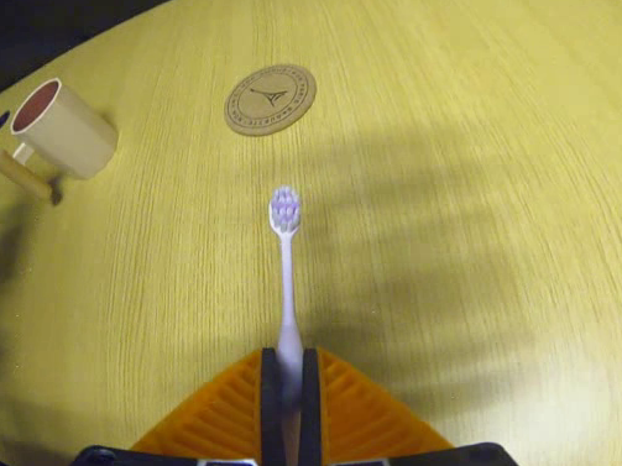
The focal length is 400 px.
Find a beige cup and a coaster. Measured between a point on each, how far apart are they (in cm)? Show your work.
Beige cup: at (63, 127), depth: about 36.7 cm
Coaster: at (270, 98), depth: about 38.1 cm
Gap across the image: about 21.6 cm
Depth gap = 38.1 - 36.7 = 1.4 cm
Distance = sqrt(gap across the image^2 + depth gap^2) = sqrt(21.6^2 + 1.4^2) = 21.6 cm
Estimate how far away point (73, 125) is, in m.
0.376
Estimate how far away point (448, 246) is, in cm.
23.9
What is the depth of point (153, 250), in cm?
33.4
